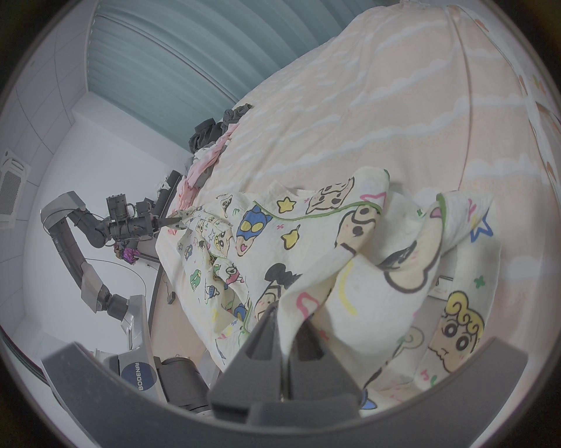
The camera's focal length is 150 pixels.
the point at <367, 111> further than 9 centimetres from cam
Yes.
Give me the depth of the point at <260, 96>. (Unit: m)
0.642 metres.
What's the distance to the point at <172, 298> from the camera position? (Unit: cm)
154.3 centimetres.
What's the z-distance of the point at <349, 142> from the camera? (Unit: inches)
6.0 inches.
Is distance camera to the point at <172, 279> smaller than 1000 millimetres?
Yes.
